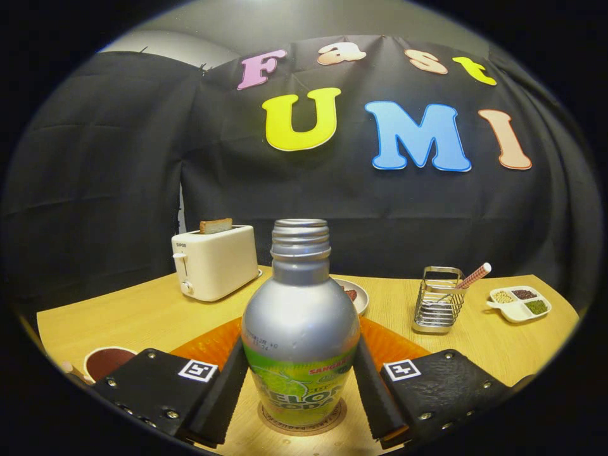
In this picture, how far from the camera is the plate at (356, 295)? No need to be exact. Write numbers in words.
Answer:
Thirty-six centimetres
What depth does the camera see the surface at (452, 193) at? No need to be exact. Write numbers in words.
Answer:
Fifty centimetres
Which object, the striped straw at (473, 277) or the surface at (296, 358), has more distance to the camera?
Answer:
The striped straw at (473, 277)
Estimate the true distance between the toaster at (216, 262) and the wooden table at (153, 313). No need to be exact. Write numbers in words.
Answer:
Twenty centimetres
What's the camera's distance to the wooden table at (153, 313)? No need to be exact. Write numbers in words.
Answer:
Thirty-two centimetres
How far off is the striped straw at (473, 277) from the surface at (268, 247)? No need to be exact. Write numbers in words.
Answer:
Sixty-six centimetres
